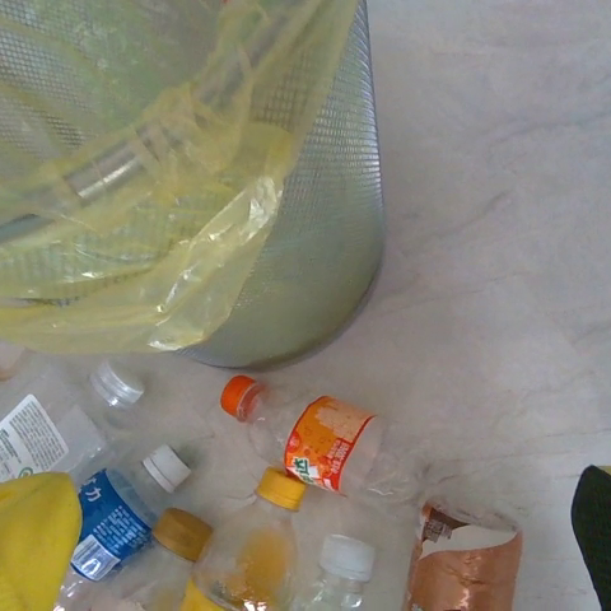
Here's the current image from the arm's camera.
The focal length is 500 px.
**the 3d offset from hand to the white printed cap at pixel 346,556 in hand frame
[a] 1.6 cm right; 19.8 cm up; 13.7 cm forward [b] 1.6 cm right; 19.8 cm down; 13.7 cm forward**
[b] 1.6 cm right; 19.8 cm down; 13.7 cm forward

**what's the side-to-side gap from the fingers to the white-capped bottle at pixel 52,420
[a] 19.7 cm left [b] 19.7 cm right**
[a] 19.7 cm left

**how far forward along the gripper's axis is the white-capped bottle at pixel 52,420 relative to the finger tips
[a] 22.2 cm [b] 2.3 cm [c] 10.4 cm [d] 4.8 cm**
[a] 22.2 cm

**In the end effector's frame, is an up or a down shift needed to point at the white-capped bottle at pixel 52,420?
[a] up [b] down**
[b] down

